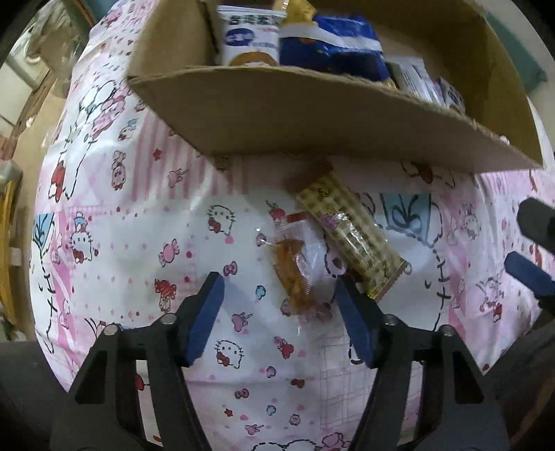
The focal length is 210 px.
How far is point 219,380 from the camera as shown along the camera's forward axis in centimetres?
10.0

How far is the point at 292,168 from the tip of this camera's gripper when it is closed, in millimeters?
70

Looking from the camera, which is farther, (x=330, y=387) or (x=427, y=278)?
(x=427, y=278)

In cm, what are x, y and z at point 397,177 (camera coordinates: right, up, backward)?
(9.1, 3.4, -14.4)

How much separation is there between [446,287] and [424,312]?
0.098 feet

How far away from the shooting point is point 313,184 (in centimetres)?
12.7

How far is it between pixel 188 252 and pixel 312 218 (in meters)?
0.077

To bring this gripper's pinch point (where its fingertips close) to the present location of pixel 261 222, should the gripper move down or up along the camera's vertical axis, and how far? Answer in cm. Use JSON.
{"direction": "up", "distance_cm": 3.5}

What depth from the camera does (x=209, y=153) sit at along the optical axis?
12.5 cm

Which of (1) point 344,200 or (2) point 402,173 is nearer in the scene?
(1) point 344,200

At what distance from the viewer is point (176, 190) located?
4.89 inches

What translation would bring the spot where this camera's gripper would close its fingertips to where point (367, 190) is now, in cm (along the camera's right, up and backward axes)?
(6.2, 5.7, -0.8)

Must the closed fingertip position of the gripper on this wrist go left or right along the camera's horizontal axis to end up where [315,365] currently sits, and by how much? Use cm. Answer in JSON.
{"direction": "right", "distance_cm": 2.3}

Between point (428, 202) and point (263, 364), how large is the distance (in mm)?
169

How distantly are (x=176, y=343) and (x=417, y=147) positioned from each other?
151 mm

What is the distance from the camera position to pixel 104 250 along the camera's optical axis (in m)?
0.111

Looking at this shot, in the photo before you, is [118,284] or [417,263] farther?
[417,263]

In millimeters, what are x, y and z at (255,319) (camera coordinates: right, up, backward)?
(-13, -56, -114)

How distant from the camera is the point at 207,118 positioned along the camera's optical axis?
7.2 centimetres

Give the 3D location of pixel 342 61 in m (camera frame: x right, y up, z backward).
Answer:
(0.045, 0.113, -0.114)

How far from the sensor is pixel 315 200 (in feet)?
0.402

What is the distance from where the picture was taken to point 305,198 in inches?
4.90

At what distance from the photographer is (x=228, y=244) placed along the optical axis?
0.401 ft

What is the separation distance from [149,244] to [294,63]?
0.147m

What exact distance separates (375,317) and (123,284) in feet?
0.479
